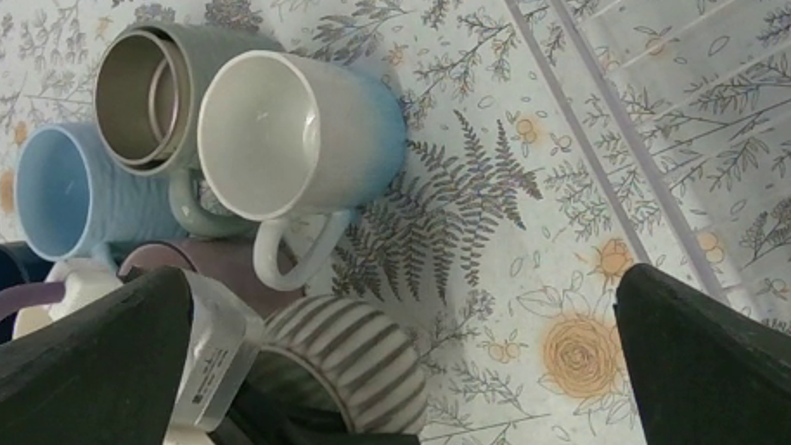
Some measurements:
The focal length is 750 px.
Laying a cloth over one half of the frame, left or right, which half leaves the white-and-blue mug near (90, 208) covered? left
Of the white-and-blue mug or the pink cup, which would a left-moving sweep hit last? the white-and-blue mug
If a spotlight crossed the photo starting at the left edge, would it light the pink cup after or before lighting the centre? before
